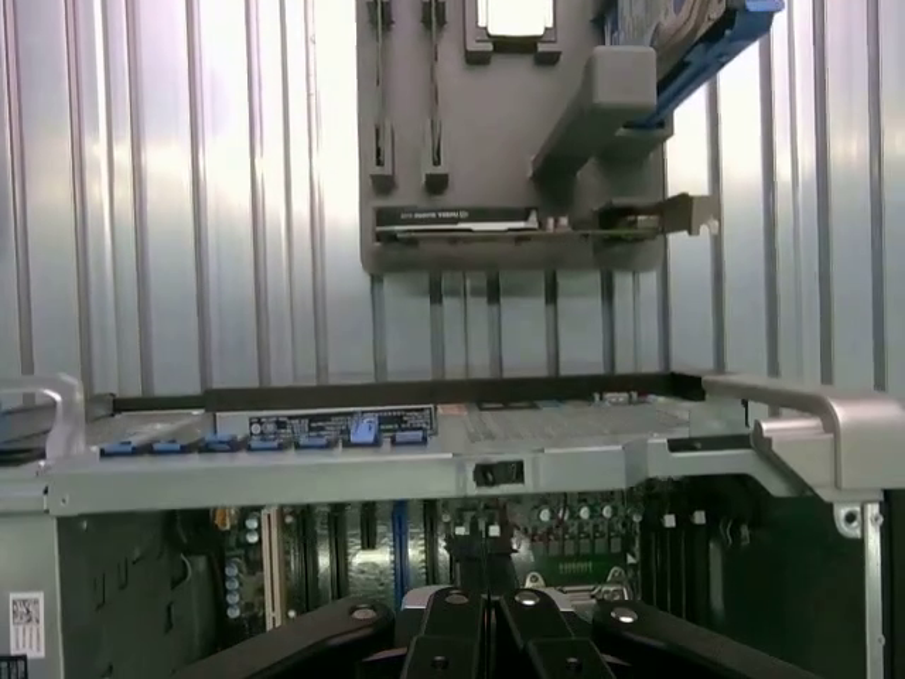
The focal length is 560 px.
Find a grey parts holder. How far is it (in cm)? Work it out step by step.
Position in the image: (523, 130)
Endpoints: (359, 137), (670, 132)
Size in the image = √((670 − 359)² + (137 − 132)²) = 311 px
Real size ≈ 19.9 cm
Depth = focal length × real size / size in the image = 560 × 19.9 / 311 = 35.8 cm
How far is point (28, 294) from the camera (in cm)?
37.3
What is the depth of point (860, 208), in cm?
39.9
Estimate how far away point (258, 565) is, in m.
0.36
